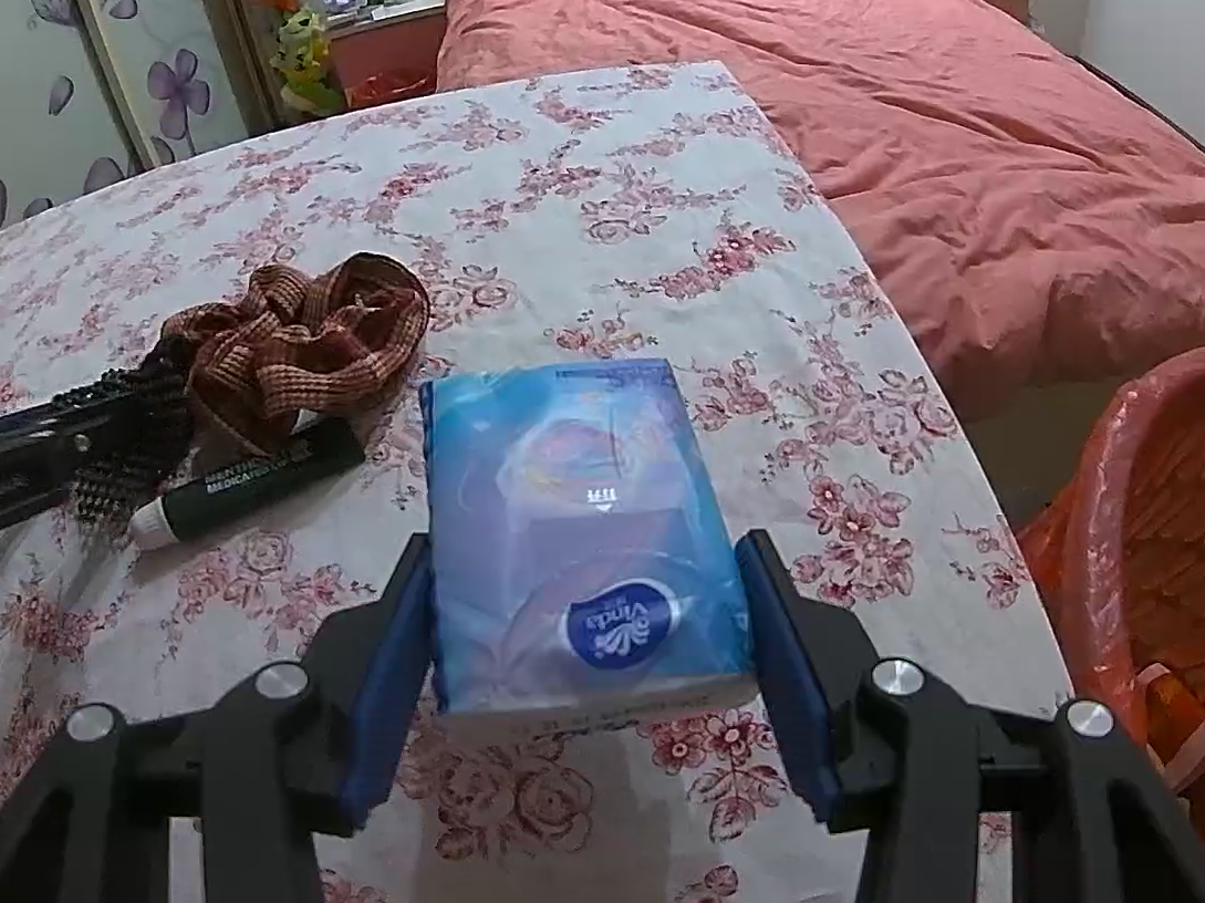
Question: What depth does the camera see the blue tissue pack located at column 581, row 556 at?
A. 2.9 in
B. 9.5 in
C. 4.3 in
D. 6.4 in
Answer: C.

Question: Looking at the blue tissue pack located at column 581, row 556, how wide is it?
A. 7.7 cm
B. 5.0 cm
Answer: B.

